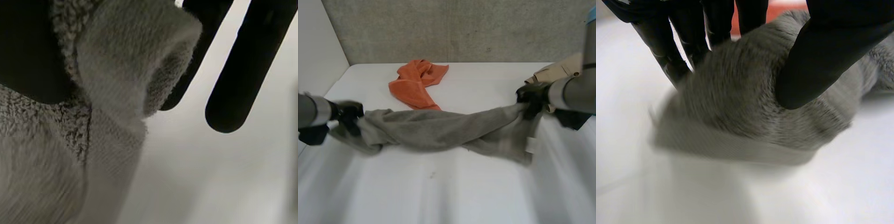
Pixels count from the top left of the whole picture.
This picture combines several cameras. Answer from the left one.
What's the z-distance of the surface at [210, 168] from the camera? Give it in metres. A rough figure will do. Answer: 0.28 m
Based on this photo, what's the distance between the surface at [233, 200] and the surface at [247, 158]? Give it in metres. A rough figure will do. Answer: 0.04 m
Give me the depth of the surface at [192, 160]. Give it in metres. A rough figure will do. Answer: 0.28 m
Looking at this photo, is the surface at [275, 203] or the surface at [215, 66] farther from where the picture was taken? Answer: the surface at [215, 66]
Depth estimate for the surface at [233, 200], please. Give it in metres. A rough figure will do. Answer: 0.27 m
Work out how far the surface at [214, 195] is from the camera's viewpoint. Give it in metres. A rough figure will do. Answer: 0.27 m
is the camera less than 0.7 m away from the surface at [247, 158]
Return a boolean. Answer: true
So how far is the surface at [192, 160] from the surface at [215, 66]? Give it in metres. A rough figure will do. Answer: 0.11 m
